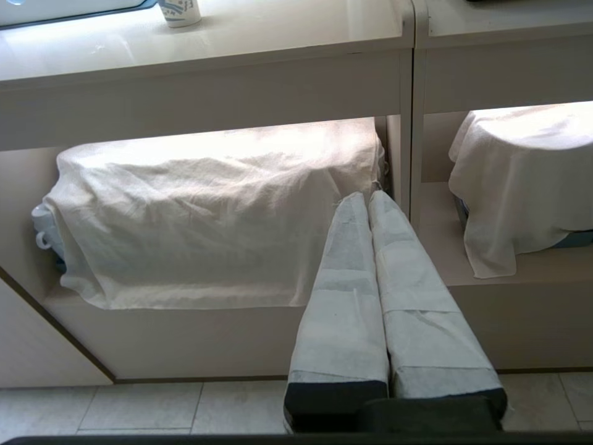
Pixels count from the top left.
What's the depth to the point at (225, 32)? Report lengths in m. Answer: 0.586 meters
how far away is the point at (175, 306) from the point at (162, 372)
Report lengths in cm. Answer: 37.4 centimeters
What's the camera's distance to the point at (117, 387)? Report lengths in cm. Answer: 122.7 centimeters
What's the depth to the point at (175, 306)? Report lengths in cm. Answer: 89.6 centimeters
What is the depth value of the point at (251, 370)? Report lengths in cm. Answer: 111.4 centimeters
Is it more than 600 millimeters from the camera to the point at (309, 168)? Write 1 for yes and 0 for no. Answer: 1
